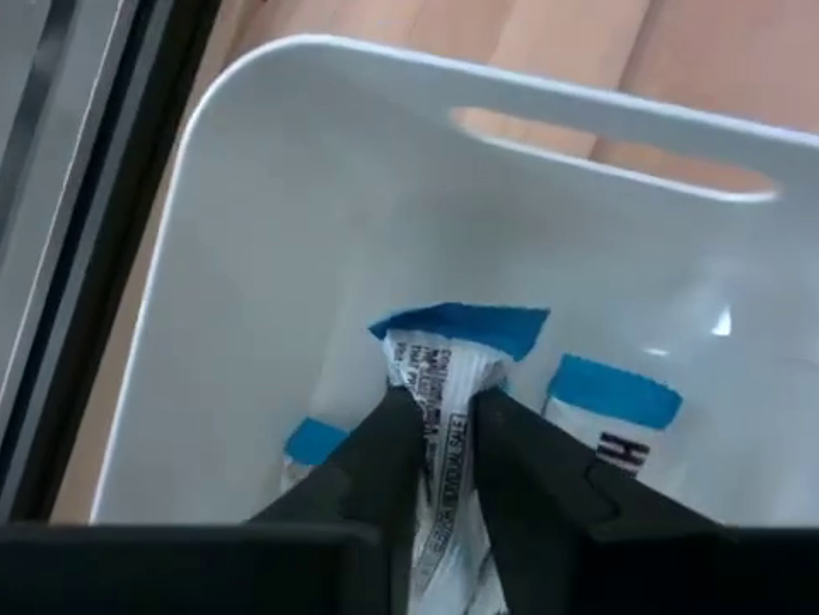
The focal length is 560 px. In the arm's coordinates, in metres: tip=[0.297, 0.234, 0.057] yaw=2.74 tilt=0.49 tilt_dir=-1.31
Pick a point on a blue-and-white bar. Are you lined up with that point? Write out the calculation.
Blue-and-white bar: pixel (446, 369)
Going straight down, the gripper lands at: (446, 409)
Offset right in the picture ≈ 0.003 m
Offset up in the picture ≈ 0.009 m
Picture right, in the arm's axes = (cos(yaw), sin(yaw)) = (cos(2.74), sin(2.74)) = (-0.920, 0.391)
Picture up, in the arm's axes = (-sin(yaw), cos(yaw)) = (-0.391, -0.920)
Move = offset right · picture right + offset up · picture up = 0.003 · (-0.920, 0.391) + 0.009 · (-0.391, -0.920) = (-0.006, -0.007) m
New position = tip + move = (0.297, 0.234) + (-0.006, -0.007) = (0.291, 0.227) m
Distance to move = √((-0.006)² + (-0.007)²) = 0.009 m
Lined up (within 0.02 m)? 0.009 < 0.02, so yes
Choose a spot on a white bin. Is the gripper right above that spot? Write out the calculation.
White bin: pixel (272, 222)
Going straight down, the gripper lands at: (446, 409)
Offset right in the picture ≈ -0.041 m
Offset up in the picture ≈ 0.040 m
Picture right, in the arm's axes = (cos(yaw), sin(yaw)) = (cos(2.74), sin(2.74)) = (-0.920, 0.391)
Picture up, in the arm's axes = (-sin(yaw), cos(yaw)) = (-0.391, -0.920)
Move = offset right · picture right + offset up · picture up = -0.041 · (-0.920, 0.391) + 0.040 · (-0.391, -0.920) = (0.022, -0.053) m
New position = tip + move = (0.297, 0.234) + (0.022, -0.053) = (0.319, 0.181) m
Distance to move = √(0.022² + (-0.053)²) = 0.057 m
Lined up (within 0.02 m)? 0.057 ≥ 0.02, so no
